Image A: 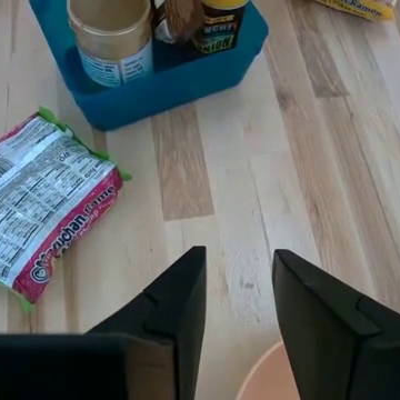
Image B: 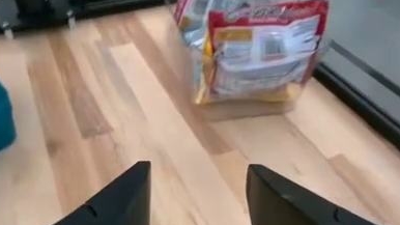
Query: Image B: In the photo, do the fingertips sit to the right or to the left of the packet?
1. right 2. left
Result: 2.
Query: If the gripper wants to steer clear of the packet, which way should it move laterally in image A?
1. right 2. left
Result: 1.
